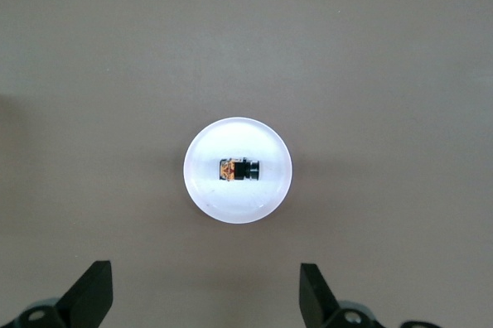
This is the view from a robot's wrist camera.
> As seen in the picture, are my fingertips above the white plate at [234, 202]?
no
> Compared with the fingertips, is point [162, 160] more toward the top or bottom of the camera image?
top
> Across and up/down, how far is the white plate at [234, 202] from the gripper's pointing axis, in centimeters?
right by 2.2 centimeters and down by 7.2 centimeters
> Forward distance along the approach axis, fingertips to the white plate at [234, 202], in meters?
0.399 meters
